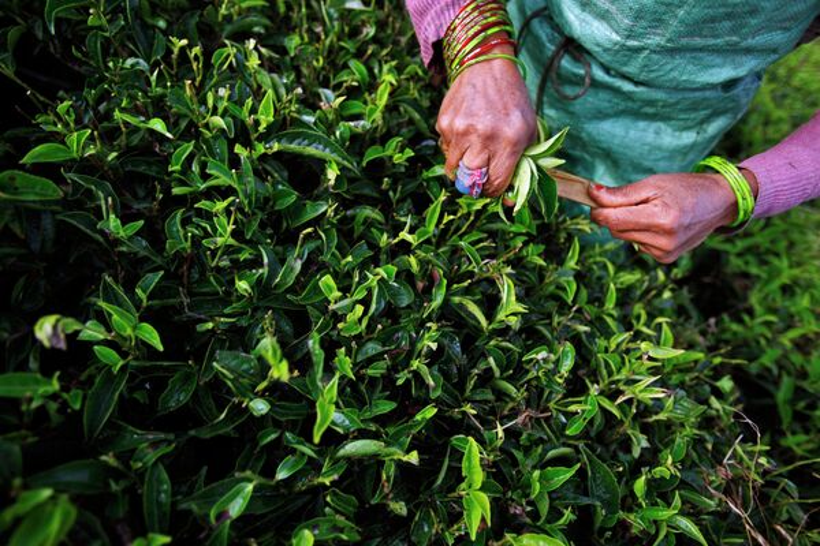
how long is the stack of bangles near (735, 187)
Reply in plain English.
6.6cm, roughly.

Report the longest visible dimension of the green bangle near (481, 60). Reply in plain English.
5.9cm or so.

